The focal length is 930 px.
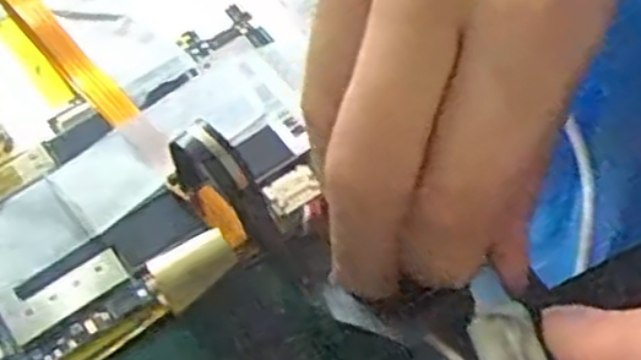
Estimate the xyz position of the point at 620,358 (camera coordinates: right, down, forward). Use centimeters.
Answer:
(4.9, 2.9, 15.2)

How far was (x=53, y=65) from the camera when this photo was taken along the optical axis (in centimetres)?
23.0

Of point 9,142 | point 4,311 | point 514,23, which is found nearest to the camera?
point 514,23

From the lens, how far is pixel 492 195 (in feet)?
0.534

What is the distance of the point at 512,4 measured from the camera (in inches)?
5.81

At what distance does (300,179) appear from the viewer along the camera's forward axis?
20.9 cm

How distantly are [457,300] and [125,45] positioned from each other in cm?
10.8

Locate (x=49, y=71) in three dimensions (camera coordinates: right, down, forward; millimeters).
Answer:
(-67, -27, 230)

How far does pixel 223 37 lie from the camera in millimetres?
230

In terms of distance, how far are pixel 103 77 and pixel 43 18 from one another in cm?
2.6

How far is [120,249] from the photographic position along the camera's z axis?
0.204 meters

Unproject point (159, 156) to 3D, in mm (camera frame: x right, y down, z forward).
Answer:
(-36, -6, 212)

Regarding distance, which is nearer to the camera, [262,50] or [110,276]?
[110,276]

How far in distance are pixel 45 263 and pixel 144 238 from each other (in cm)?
2.1

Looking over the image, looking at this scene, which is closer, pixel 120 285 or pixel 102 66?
pixel 120 285

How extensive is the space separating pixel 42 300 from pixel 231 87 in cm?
6.4

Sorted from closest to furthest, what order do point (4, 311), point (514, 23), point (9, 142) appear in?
point (514, 23)
point (4, 311)
point (9, 142)

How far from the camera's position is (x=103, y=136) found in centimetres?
21.6

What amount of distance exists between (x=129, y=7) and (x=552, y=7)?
0.124 metres

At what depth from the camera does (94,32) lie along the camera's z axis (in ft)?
0.769

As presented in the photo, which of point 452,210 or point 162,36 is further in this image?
point 162,36

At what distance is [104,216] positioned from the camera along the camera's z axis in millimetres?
206
